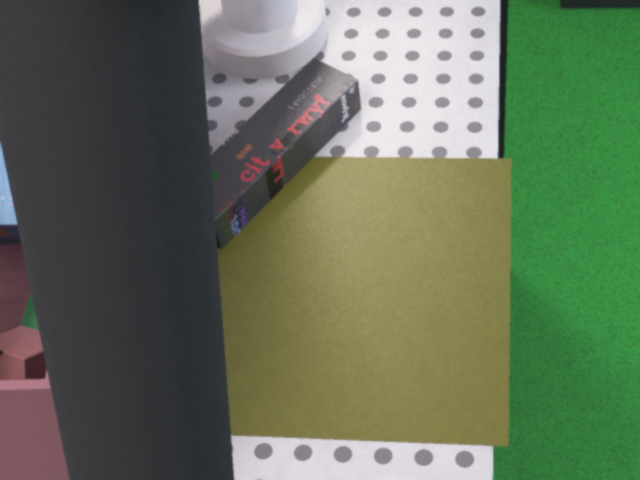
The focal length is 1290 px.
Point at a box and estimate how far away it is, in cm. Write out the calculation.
Pixel: (279, 143)
Edges: (246, 122), (296, 172)
Apparent size = sqrt((296 - 246)**2 + (172 - 122)**2) = 71 px
Actual size ~ 5.7 cm
Depth = focal length * actual size / apparent size = 1290 * 5.7 / 71 = 103.6 cm
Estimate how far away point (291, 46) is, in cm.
110.1
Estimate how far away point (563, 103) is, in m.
2.037
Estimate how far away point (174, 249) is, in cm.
40.4
